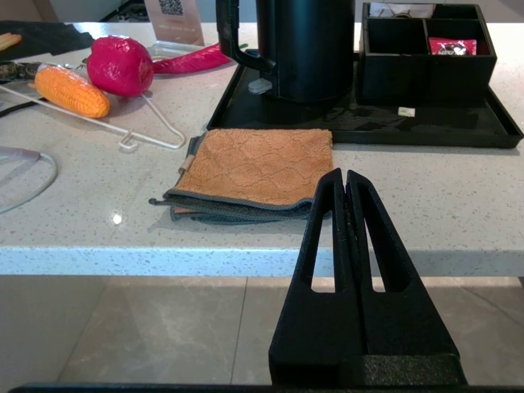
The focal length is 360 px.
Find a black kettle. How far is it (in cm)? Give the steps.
Position in the image: (302, 63)
Opposite edges: (222, 51), (352, 51)
Size in pixels = 352 - 222 = 130 px
Actual size ≈ 16.6 cm
Distance from the camera = focal length · actual size / size in pixels = 360 · 16.6 / 130 = 46.0 cm
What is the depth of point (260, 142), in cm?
37.0
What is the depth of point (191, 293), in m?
1.26
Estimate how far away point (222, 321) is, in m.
1.19
